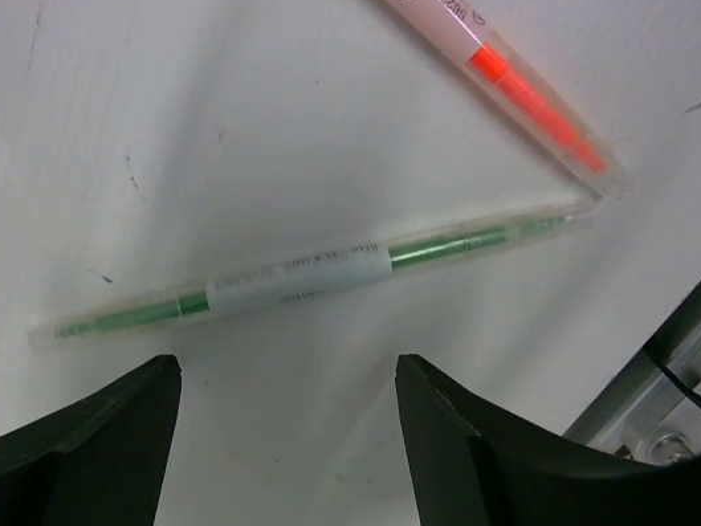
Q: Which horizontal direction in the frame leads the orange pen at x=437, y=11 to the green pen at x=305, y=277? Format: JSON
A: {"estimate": "left"}
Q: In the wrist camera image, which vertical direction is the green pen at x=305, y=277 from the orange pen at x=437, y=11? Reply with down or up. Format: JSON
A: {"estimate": "down"}
